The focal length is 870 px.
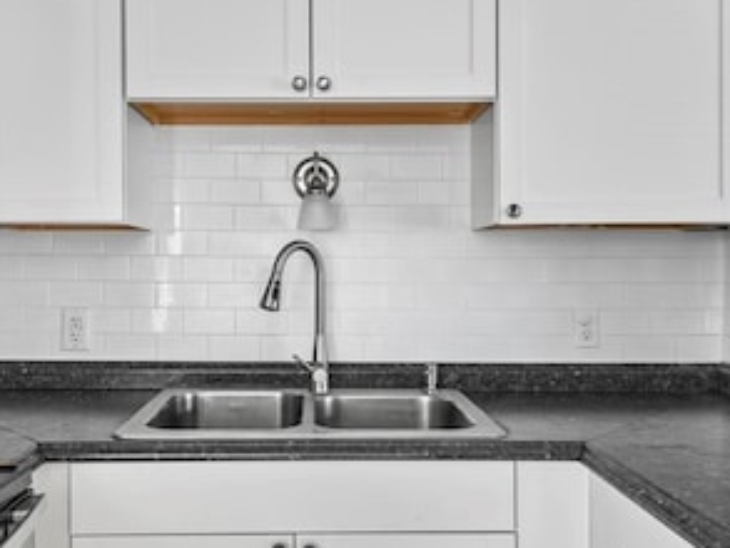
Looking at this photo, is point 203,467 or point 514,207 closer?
point 203,467

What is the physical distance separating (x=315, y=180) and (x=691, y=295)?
3.51 feet

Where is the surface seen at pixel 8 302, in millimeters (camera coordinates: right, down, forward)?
(-976, 78, 2312)

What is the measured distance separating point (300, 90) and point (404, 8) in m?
0.31

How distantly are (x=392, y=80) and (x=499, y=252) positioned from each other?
609 mm

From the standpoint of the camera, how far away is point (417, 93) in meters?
2.04

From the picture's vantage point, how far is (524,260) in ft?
7.84

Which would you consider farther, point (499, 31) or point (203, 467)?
point (499, 31)

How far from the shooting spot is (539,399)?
226 cm

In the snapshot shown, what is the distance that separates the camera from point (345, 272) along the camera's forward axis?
93.1 inches

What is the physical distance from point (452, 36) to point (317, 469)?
104cm

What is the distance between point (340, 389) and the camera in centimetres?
233

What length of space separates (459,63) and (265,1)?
48 centimetres

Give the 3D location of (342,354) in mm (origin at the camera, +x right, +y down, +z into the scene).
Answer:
(-65, 220, 2368)

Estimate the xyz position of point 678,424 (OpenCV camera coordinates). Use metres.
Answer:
(0.68, 0.33, 1.94)

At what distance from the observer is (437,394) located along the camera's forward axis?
7.48ft

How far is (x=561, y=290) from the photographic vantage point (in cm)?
240

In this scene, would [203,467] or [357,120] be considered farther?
[357,120]

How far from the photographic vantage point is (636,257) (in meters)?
2.41

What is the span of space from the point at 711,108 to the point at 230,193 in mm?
1215

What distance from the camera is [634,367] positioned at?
7.86 feet
